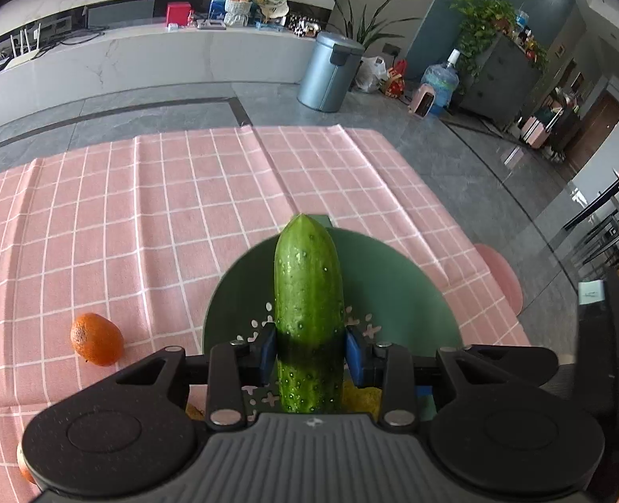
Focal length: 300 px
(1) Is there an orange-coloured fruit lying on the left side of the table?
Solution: Yes, there is.
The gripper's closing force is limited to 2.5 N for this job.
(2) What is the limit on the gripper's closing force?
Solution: The closing force is limited to 2.5 N.
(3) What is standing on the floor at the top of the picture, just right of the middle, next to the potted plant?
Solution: A grey bin
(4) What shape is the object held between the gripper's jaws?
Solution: It is long and roughly cylindrical, with a rounded end.
(5) ok so the green colander at pixel [391, 273] and the spot at pixel [396, 138], which one is further away from the camera in this shot
Solution: The spot at pixel [396, 138].
(6) Quick one: depth of the pink stool at pixel [503, 273]?
Solution: About 68.6 cm.
